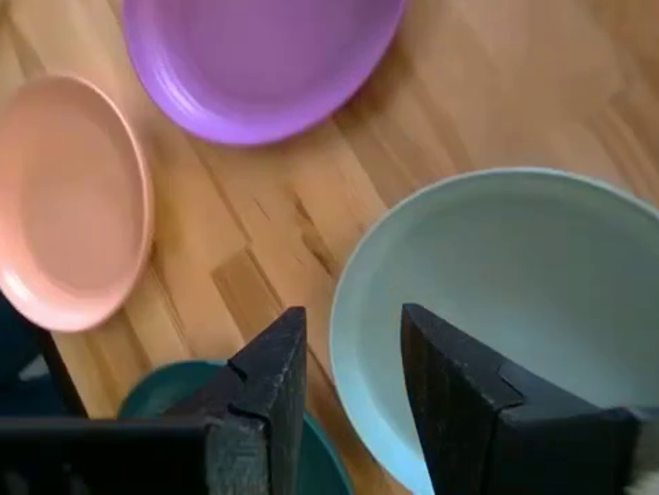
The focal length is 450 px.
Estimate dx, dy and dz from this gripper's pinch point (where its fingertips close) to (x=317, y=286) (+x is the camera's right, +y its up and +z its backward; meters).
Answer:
(-0.014, -0.006, -0.172)

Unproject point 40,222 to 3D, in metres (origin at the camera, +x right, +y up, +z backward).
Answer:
(-0.250, 0.022, -0.371)

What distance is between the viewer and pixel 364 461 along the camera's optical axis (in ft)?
0.915

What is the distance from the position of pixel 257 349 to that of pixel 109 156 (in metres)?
0.314

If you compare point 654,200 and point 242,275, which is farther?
point 242,275

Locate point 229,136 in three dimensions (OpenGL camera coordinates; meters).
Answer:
(-0.061, 0.067, -0.268)

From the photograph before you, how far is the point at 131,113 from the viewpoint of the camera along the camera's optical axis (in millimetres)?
327

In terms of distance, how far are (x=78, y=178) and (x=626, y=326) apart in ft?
1.256

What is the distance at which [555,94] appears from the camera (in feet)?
0.730

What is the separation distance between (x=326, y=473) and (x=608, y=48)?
0.277 metres

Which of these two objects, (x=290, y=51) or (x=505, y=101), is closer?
(x=505, y=101)

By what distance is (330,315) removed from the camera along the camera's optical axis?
0.279m

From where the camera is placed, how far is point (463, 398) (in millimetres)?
71

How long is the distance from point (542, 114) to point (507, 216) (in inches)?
2.09

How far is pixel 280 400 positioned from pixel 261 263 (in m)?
0.232

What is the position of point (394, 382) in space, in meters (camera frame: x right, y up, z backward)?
(0.039, -0.081, -0.267)

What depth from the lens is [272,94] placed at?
0.278 metres

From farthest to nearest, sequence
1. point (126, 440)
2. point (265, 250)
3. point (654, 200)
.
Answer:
point (265, 250) > point (654, 200) > point (126, 440)

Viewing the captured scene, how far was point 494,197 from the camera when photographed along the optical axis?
23.2 centimetres

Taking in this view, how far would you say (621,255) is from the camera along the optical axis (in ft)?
0.711

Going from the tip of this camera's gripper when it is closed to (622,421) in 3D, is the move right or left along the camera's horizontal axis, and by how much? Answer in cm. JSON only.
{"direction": "right", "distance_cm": 2.0}

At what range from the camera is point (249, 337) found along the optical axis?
0.997 ft

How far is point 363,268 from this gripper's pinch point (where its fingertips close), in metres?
0.157

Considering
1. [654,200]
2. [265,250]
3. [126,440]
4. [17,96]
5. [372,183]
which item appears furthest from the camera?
[17,96]

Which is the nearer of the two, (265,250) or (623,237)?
(623,237)

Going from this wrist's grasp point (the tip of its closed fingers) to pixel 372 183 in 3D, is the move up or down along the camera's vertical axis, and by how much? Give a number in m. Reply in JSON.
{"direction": "up", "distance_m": 0.056}

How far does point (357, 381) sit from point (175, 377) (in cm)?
12.8
